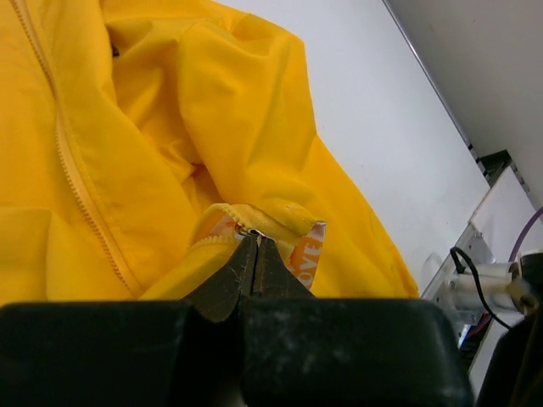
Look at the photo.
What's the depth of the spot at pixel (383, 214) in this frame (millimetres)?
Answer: around 441 millimetres
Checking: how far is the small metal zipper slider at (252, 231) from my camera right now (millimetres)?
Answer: around 153 millimetres
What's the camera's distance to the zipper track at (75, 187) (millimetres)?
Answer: around 251 millimetres
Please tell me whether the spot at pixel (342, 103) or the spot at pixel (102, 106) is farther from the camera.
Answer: the spot at pixel (342, 103)
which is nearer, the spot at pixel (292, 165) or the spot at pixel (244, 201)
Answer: the spot at pixel (244, 201)
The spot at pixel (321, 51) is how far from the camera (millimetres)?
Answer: around 457 millimetres
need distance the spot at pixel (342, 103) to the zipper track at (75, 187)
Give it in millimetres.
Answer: around 339 millimetres
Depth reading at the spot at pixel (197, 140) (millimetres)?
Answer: around 286 millimetres
